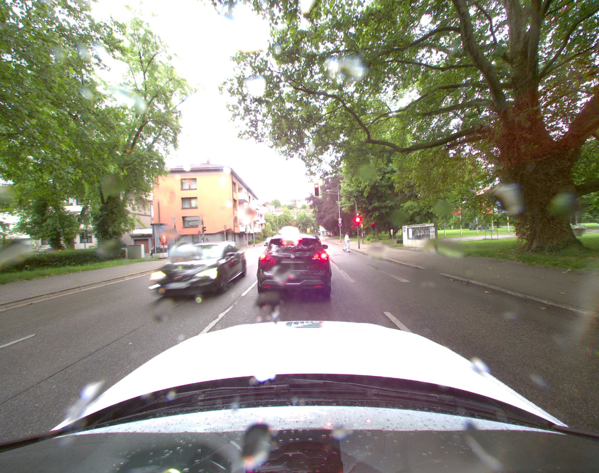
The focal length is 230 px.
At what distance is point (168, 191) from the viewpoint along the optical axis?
3375 cm

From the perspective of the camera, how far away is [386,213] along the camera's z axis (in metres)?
32.8

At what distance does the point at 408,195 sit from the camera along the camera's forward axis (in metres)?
29.3

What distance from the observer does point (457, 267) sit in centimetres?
875

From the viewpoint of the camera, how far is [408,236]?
64.6 ft

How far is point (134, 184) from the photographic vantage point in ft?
48.4

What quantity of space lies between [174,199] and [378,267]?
32727mm

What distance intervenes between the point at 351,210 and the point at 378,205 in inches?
166

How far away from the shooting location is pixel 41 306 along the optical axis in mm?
6219

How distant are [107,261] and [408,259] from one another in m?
20.5

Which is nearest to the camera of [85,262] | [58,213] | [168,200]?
[85,262]

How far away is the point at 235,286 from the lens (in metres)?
7.23

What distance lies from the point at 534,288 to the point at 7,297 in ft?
47.3

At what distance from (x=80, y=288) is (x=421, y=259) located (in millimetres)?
14319

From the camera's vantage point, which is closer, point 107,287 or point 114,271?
point 107,287

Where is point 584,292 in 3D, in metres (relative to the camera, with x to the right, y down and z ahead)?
(6.07, 1.18, 4.85)

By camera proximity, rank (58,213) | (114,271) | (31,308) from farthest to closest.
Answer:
1. (58,213)
2. (114,271)
3. (31,308)

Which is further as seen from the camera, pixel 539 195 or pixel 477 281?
pixel 539 195

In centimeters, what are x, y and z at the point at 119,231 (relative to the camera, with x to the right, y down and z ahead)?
(-1405, -42, 1804)

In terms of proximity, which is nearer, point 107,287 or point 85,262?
point 107,287

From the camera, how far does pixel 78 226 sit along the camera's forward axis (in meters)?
19.6

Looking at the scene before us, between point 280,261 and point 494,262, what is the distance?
911cm

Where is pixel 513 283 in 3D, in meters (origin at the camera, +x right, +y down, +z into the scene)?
(5.65, 1.23, 6.02)
